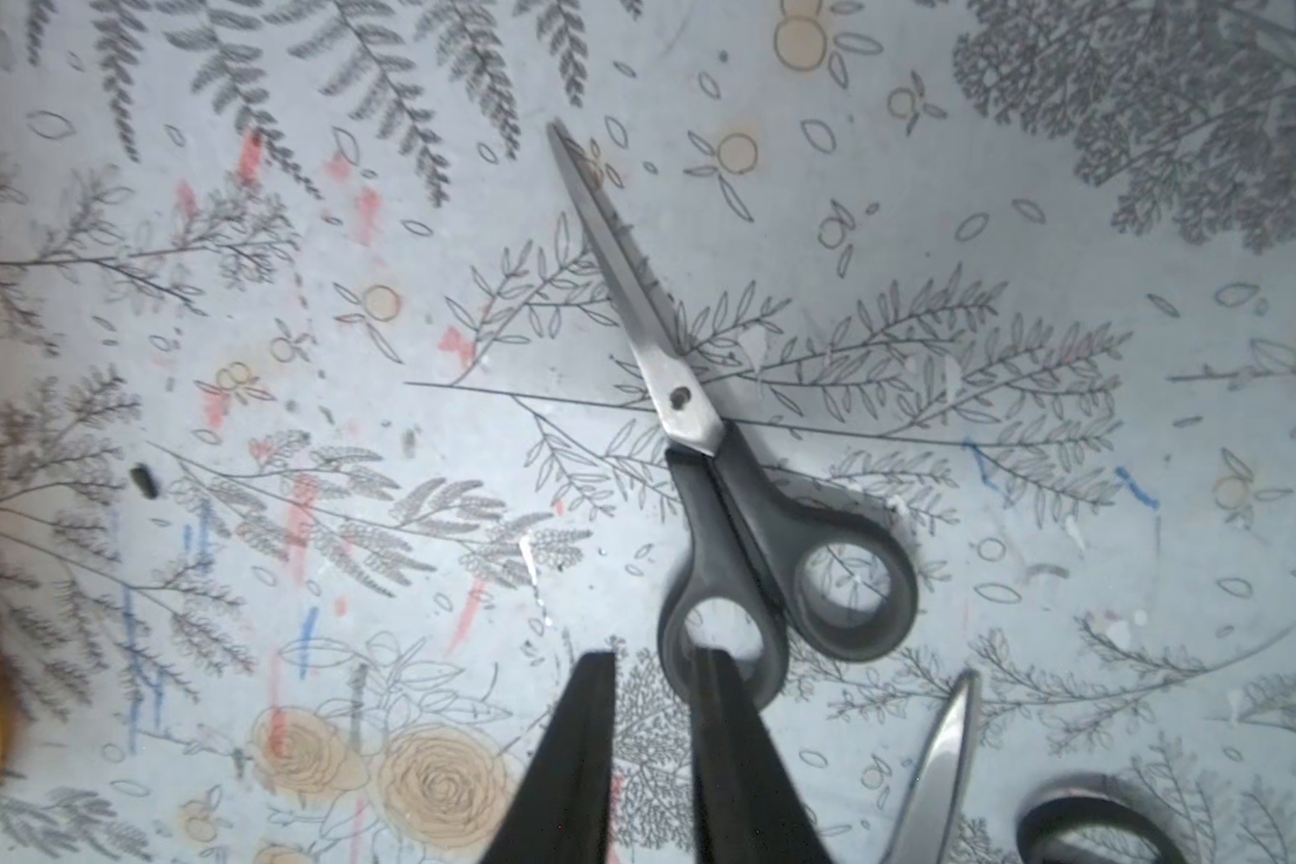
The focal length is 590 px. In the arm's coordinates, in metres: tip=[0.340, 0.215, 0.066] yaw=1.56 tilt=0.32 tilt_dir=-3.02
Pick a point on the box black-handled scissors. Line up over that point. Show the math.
Box black-handled scissors: pixel (755, 532)
Going straight down, the gripper lands at: (664, 536)
Error right in the picture: about 0.022 m
Error up in the picture: about 0.005 m
Picture right, in the arm's axes = (cos(yaw), sin(yaw)) = (cos(1.56), sin(1.56)) = (0.011, 1.000)
Picture up, in the arm's axes = (-sin(yaw), cos(yaw)) = (-1.000, 0.011)
Move = error right * picture right + error up * picture up = 0.022 * (0.011, 1.000) + 0.005 * (-1.000, 0.011) = (-0.005, 0.022) m
Target = tip + move = (0.340, 0.215) + (-0.005, 0.022) = (0.335, 0.237) m
Length of the move = sqrt((-0.005)^2 + 0.022^2) = 0.023 m
Lined up to begin with (within 0.02 m)? 0.023 >= 0.02, so no
